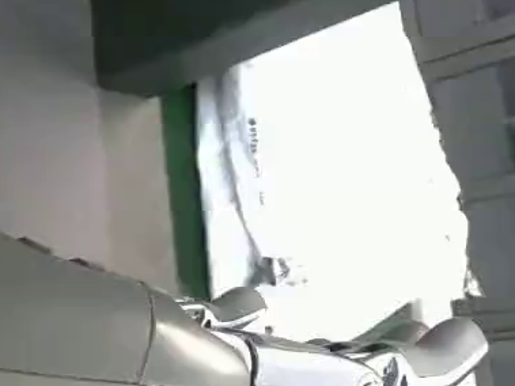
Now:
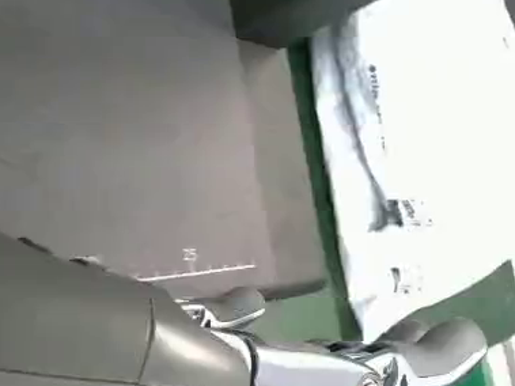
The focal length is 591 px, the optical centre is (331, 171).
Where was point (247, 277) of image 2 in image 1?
hidden
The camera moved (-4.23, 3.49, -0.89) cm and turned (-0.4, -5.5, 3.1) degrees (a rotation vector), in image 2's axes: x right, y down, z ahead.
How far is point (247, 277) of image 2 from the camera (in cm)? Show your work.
Match in image 1: hidden, so can't triangulate
Depth ≈ 30.1 cm
